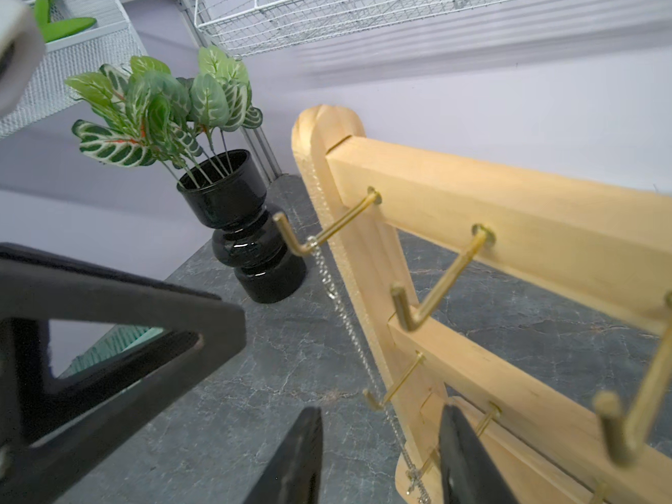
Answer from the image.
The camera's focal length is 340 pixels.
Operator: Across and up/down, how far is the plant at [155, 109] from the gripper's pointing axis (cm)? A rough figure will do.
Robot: left: 22 centimetres, up: 4 centimetres
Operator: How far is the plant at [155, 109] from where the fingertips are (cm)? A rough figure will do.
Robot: about 37 centimetres
